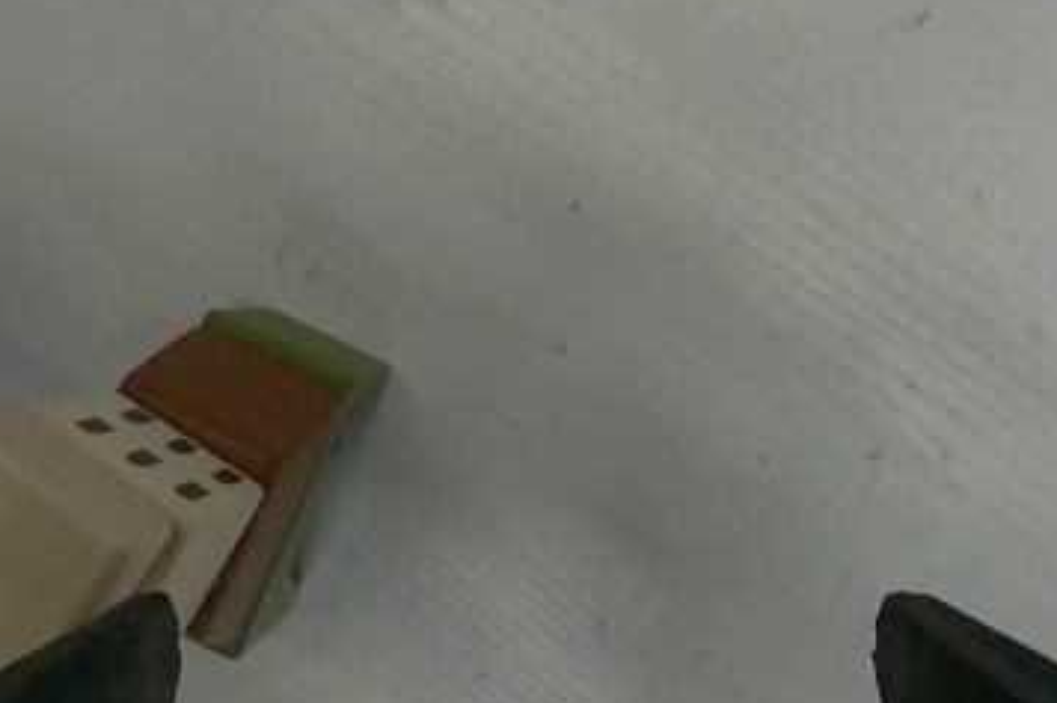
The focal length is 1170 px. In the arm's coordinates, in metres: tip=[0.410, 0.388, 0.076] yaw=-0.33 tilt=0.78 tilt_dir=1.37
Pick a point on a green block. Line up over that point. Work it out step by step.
Green block: at (265, 330)
Where the gripper would land: (592, 497)
Gap right in the picture ≈ -0.058 m
Gap up in the picture ≈ 0.033 m
Picture right, in the arm's axes = (cos(yaw), sin(yaw)) = (cos(-0.33), sin(-0.33)) = (0.946, -0.324)
Picture up, in the arm's axes = (-sin(yaw), cos(yaw)) = (0.324, 0.946)
Move = gap right · picture right + gap up · picture up = -0.058 · (0.946, -0.324) + 0.033 · (0.324, 0.946) = (-0.044, 0.050) m
Target = tip + move = (0.410, 0.388) + (-0.044, 0.050) = (0.366, 0.438) m
Length of the move = √((-0.044)² + 0.050²) = 0.067 m
Lined up before moving (within 0.02 m)? 0.067 ≥ 0.02, so no
